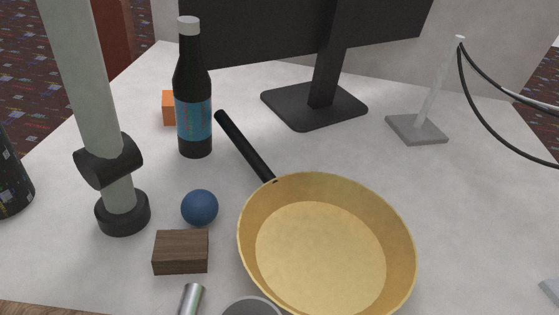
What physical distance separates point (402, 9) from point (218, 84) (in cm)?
45.3

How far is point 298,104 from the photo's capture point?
2.450 ft

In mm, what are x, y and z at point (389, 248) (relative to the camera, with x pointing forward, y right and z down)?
(468, 157, 130)

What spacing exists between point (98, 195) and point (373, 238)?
0.419 m

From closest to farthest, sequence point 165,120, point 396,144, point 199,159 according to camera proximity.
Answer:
point 199,159, point 165,120, point 396,144

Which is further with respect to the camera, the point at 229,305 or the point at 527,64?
the point at 527,64

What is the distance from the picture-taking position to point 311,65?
0.928 metres

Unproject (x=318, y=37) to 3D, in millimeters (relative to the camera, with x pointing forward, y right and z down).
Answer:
(649, 77, -238)

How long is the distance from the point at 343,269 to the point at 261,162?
0.199 metres

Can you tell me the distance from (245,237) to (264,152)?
218 mm

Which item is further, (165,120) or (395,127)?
(395,127)

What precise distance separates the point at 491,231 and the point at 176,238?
1.617 feet

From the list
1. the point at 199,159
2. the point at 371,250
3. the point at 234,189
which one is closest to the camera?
the point at 371,250

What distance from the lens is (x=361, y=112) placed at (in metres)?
0.752

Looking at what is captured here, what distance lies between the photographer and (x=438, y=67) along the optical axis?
88.3cm

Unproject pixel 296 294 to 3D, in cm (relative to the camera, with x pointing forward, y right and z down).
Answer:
(41.0, 2.1, 17.1)

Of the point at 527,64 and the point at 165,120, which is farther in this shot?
the point at 527,64

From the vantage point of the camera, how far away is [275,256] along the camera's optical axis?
17.58 inches

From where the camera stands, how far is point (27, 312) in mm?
337

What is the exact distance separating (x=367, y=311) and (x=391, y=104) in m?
0.561

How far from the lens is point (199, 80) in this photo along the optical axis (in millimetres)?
492

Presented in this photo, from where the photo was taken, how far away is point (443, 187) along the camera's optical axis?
0.604 m

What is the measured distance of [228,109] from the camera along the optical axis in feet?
2.336
